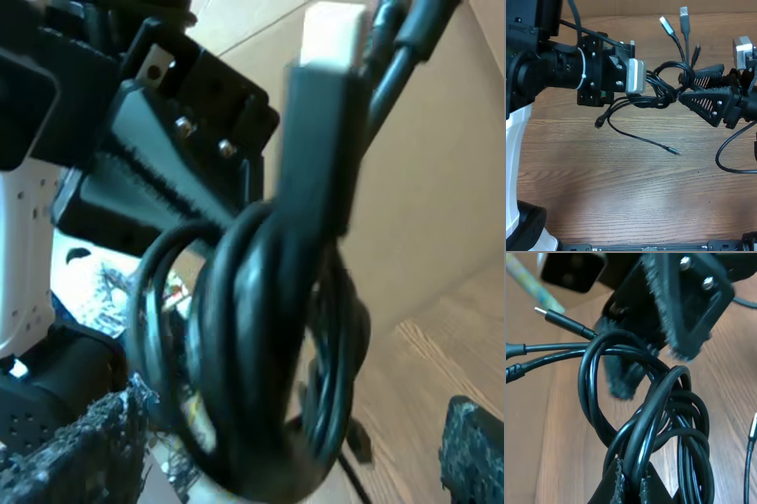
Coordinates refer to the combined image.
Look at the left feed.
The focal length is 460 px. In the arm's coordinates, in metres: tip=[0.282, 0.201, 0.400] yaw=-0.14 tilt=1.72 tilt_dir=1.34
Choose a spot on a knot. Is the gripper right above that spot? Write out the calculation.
Knot: at (265, 322)
Where the gripper would land: (300, 416)
Offset right in the picture ≈ 0.006 m (measured in the arm's xy plane; from this camera angle, the point appears left of the landing spot)
Offset up in the picture ≈ -0.003 m
Picture right, in the arm's axes = (cos(yaw), sin(yaw)) = (cos(-0.14), sin(-0.14)) = (0.990, -0.140)
Picture up, in the arm's axes = (-sin(yaw), cos(yaw)) = (0.140, 0.990)
Move = offset right × picture right + offset up × picture up = 0.006 × (0.990, -0.140) + (-0.003) × (0.140, 0.990) = (0.006, -0.004) m
Goal = tip + move = (0.282, 0.201) + (0.006, -0.004) = (0.288, 0.197) m
Length of the move = √(0.006² + (-0.004)²) = 0.007 m
Lined up (within 0.02 m)? 0.007 < 0.02, so yes
